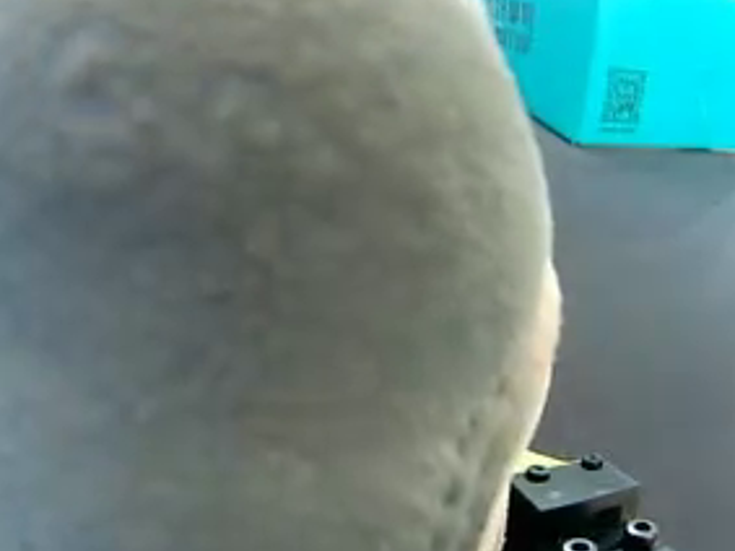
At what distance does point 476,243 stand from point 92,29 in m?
0.036

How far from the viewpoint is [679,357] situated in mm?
182

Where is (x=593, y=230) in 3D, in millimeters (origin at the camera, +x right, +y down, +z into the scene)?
(117, -21, 263)

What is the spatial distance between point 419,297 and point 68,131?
30 millimetres

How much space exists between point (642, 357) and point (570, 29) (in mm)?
271

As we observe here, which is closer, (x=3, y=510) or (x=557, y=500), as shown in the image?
(x=3, y=510)

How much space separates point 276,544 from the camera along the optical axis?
0.042 m

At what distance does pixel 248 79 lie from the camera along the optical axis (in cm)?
3.7

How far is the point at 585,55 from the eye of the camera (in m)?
0.346

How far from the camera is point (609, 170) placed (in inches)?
13.31

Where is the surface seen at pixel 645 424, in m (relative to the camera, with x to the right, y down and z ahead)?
(0.091, 0.047, 0.155)

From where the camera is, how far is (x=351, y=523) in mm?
44

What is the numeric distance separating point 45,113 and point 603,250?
9.91 inches

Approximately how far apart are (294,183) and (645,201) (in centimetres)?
31.9

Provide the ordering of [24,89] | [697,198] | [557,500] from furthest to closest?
[697,198] → [557,500] → [24,89]

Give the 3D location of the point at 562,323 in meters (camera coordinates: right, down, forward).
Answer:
(0.073, 0.018, 0.195)

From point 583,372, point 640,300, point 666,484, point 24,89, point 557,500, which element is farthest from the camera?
point 640,300

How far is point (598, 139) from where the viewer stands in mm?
376

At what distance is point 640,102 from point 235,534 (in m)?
0.422

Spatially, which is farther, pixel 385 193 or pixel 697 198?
pixel 697 198

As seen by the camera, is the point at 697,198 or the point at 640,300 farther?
the point at 697,198

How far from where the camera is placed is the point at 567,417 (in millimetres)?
156

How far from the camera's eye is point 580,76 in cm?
35.7
